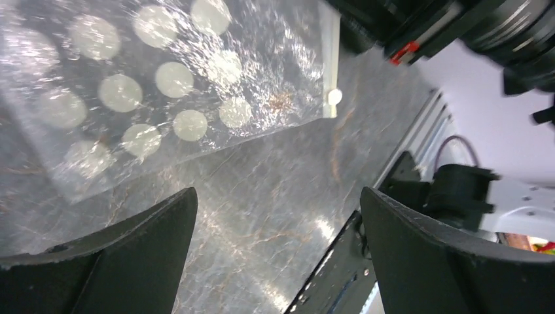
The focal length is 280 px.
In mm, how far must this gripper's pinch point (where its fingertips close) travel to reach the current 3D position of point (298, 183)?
222

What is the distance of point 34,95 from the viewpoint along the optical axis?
21.7cm

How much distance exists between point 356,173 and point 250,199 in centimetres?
19.1

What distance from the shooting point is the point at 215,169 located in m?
0.30

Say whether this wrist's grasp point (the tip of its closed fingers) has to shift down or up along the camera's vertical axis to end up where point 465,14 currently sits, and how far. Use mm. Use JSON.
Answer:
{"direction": "up", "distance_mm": 98}

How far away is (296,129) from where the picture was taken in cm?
37.4

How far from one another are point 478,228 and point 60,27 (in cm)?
49.5

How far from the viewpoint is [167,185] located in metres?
0.27

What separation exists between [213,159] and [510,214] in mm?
357

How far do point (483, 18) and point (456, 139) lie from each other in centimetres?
57.1

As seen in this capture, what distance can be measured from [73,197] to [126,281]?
19.3 cm

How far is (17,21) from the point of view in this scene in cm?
21.5

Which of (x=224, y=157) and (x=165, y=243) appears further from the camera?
(x=224, y=157)

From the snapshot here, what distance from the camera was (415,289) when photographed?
0.09 m

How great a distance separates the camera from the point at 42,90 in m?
0.22

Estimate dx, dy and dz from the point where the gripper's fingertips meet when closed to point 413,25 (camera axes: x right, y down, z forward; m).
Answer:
(0.083, -0.100, 0.024)

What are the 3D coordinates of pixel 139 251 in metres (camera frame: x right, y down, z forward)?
(-0.045, 0.029, 0.088)

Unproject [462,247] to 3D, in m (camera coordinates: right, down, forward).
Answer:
(0.046, 0.023, 0.072)

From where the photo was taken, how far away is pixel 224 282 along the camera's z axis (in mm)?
302

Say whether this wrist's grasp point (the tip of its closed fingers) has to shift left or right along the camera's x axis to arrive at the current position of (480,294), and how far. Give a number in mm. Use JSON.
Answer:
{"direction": "right", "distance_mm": 44}

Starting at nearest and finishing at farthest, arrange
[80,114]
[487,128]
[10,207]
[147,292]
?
1. [147,292]
2. [10,207]
3. [80,114]
4. [487,128]

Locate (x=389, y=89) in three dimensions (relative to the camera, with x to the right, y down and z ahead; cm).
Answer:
(19.3, -12.2, 50.9)

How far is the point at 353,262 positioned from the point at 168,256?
1.193ft

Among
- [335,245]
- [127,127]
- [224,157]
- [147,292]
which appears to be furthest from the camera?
[335,245]

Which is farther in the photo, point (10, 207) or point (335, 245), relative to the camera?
point (335, 245)

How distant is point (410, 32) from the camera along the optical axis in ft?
0.57

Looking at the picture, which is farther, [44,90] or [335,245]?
[335,245]
